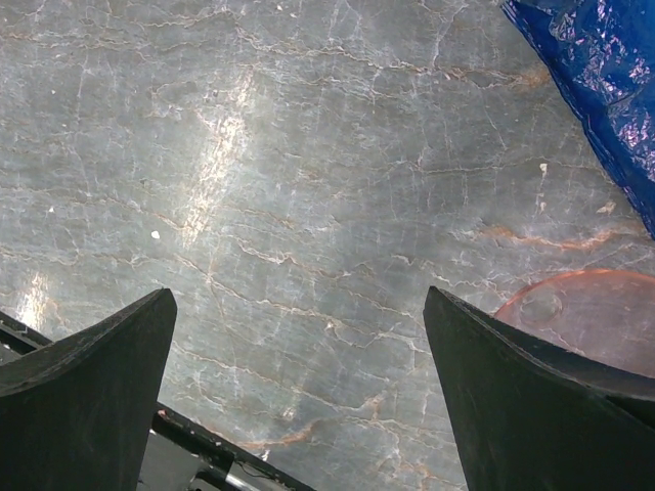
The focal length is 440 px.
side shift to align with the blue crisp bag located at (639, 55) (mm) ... right: 173
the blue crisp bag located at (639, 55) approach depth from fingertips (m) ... 0.133
